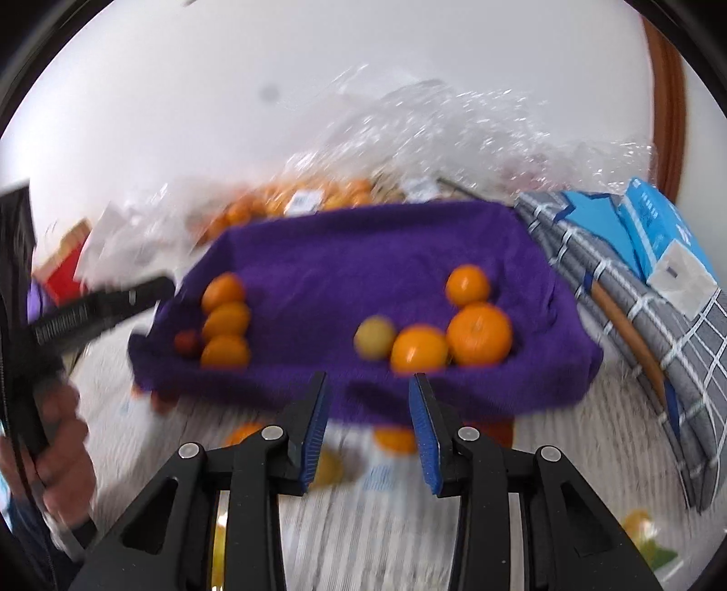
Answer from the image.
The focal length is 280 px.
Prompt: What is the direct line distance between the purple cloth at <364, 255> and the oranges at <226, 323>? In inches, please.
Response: 5.8 inches

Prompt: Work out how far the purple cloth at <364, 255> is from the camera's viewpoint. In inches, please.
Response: 10.9 inches

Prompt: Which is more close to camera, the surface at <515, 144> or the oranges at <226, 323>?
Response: the oranges at <226, 323>

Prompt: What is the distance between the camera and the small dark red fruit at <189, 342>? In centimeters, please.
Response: 19.9 centimeters

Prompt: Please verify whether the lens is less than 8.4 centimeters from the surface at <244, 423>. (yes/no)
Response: no

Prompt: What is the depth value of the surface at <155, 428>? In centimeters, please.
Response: 16.3 centimeters

